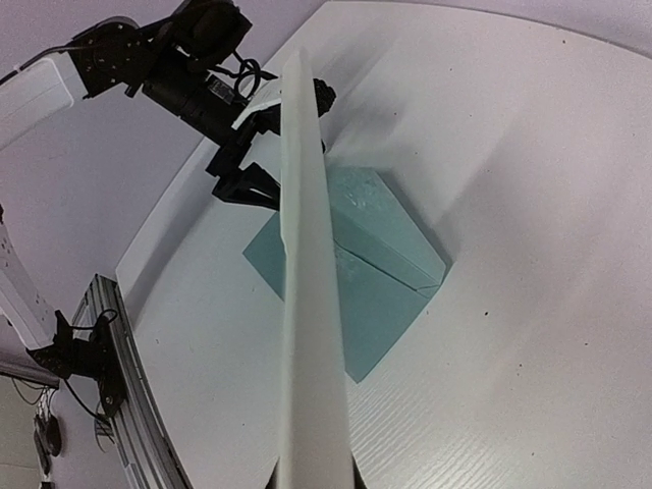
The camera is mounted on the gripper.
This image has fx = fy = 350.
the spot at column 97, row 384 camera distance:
517 mm
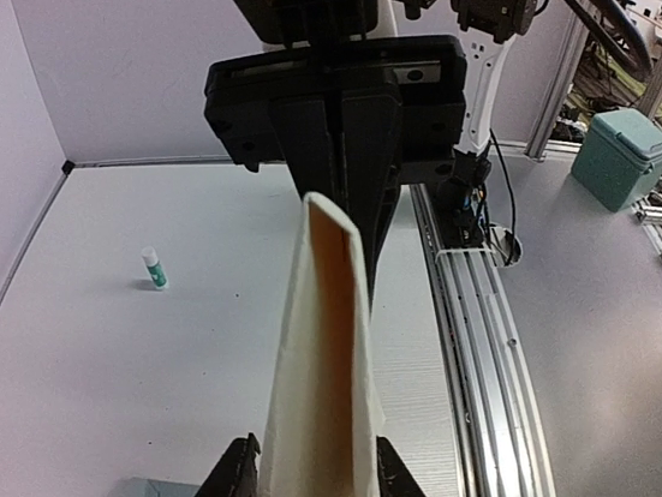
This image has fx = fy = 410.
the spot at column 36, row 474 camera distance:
371 mm
